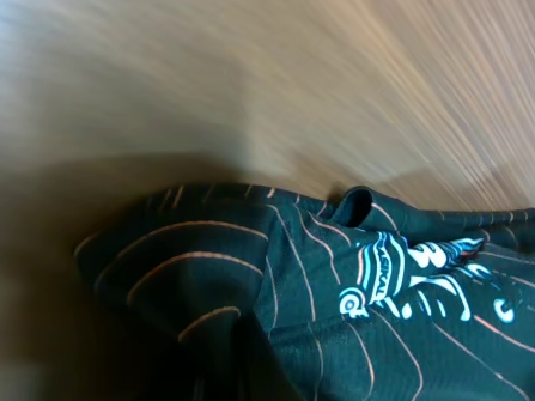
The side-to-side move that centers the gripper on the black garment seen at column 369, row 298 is 5 centimeters to the right.
